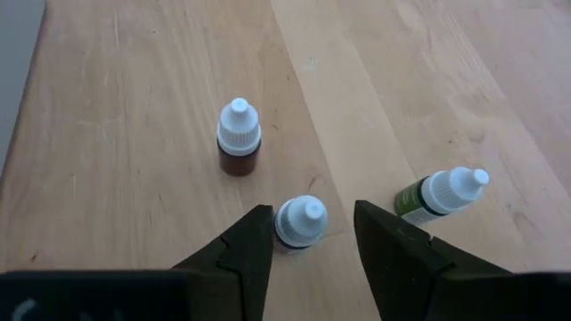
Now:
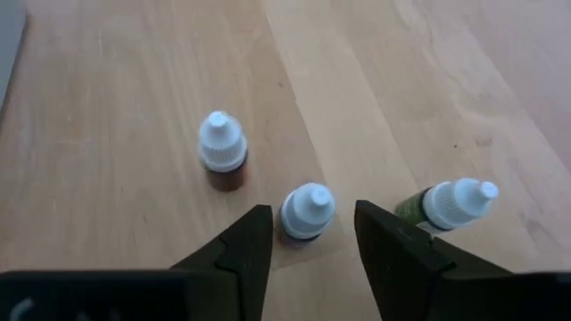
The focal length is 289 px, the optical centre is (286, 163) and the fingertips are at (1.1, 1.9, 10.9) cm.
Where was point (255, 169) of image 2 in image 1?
[264, 156]
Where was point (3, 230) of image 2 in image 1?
[26, 207]
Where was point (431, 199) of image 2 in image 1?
[428, 185]
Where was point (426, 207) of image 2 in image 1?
[424, 193]
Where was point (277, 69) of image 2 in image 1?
[285, 63]
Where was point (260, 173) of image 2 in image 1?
[268, 160]
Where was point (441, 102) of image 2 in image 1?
[437, 102]
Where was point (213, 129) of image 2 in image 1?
[235, 114]
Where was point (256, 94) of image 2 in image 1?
[265, 85]
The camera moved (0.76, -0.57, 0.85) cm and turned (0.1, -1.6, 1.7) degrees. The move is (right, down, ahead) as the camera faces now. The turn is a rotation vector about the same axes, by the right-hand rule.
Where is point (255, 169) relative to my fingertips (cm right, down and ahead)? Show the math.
Same point in image 1: (264, 156)
Lens distortion: small
With the camera's turn undone = (264, 156) rotated by (-0.1, 1.6, -1.7) degrees = (272, 157)
Shift in x = 272 - 255 = 17 px
Pixels from centre = 272 - 286 = -14 px
Depth = (focal length × move right - pixels from centre × move ahead) / shift = (289 × 0.76 - (-14) × 0.85) / 17 = (219.64 - (-11.9)) / 17 = 231.54 / 17 = 13.6 cm
Right of the camera = (x - centre x) × depth / focal length = (255 - 286) × 13.6 / 289 = -1.5 cm
Down from the camera = (y - centre y) × depth / focal length = (169 - 163) × 13.6 / 289 = 0.3 cm
From the fingertips = (right, down, depth) - fingertips = (-1.5, 0.3, 13.6) - (1.1, 1.9, 10.9) = (-2.6, -1.6, 2.7) cm
Between the fingers? no
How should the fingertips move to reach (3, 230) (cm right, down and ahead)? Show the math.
Same point in image 1: (26, 207)
Lens distortion: small
With the camera's turn undone = (26, 207) rotated by (-0.1, 1.6, -1.7) degrees = (42, 214)
Shift in x = 42 - 3 = 39 px
Pixels from centre = 42 - 286 = -244 px
Depth = (focal length × move right - pixels from centre × move ahead) / shift = (289 × 0.76 - (-244) × 0.85) / 39 = (219.64 - (-207.4)) / 39 = 427.04 / 39 = 10.9 cm
Right of the camera = (x - centre x) × depth / focal length = (3 - 286) × 10.9 / 289 = -10.7 cm
Down from the camera = (y - centre y) × depth / focal length = (230 - 163) × 10.9 / 289 = 2.5 cm
From the fingertips = (right, down, depth) - fingertips = (-10.7, 2.5, 10.9) - (1.1, 1.9, 10.9) = (-11.8, 0.6, 0.0) cm
Between the fingers? no
